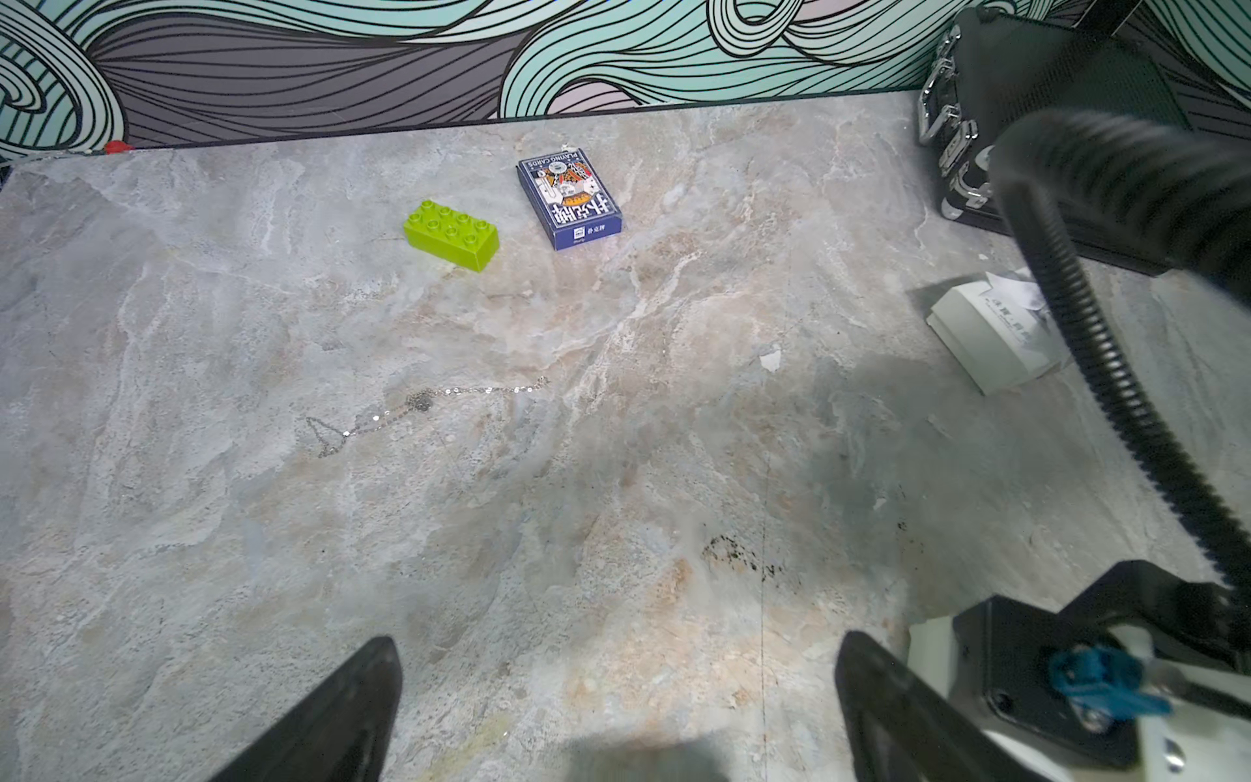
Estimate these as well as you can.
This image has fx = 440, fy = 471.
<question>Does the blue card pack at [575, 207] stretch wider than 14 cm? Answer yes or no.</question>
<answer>no</answer>
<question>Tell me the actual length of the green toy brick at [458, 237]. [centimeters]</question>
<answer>~6.8 cm</answer>
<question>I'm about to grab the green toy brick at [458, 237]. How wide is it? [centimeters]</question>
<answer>~3.6 cm</answer>
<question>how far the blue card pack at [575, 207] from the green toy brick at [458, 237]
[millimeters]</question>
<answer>~96 mm</answer>
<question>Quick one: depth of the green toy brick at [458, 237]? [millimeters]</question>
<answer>~334 mm</answer>
